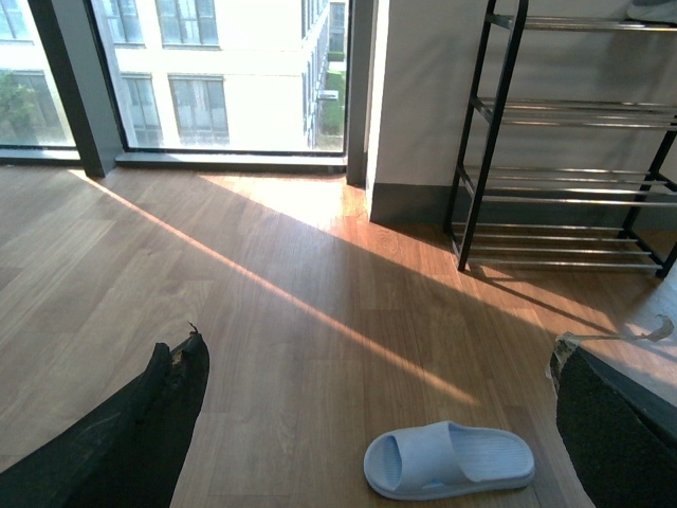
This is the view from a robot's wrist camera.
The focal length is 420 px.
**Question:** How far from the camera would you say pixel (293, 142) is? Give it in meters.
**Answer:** Around 1.588 m.

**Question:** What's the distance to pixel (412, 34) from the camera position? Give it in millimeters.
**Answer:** Close to 935 mm.

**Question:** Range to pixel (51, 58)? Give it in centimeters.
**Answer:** Around 127.6 cm.

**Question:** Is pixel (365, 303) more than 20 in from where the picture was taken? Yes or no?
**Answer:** Yes.

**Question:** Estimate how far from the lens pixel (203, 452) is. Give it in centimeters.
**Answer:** Somewhere near 60.8 cm.

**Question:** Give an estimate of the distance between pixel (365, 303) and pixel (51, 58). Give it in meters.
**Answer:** Roughly 1.232 m.

